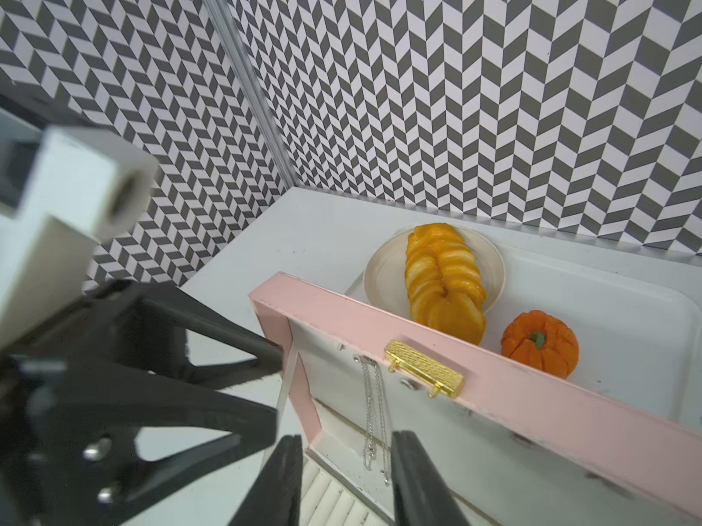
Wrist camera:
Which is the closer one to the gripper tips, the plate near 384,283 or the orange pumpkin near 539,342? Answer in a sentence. The orange pumpkin is nearest.
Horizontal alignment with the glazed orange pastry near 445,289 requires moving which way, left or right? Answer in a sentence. For the glazed orange pastry near 445,289, it's right.
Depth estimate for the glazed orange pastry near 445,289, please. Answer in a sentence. The depth is 37 cm.
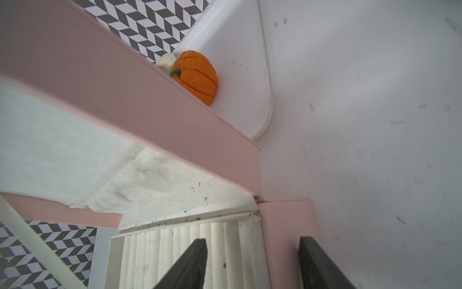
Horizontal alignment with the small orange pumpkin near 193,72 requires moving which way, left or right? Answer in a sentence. For the small orange pumpkin near 193,72, it's left.
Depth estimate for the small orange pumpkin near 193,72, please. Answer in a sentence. The depth is 22 cm.
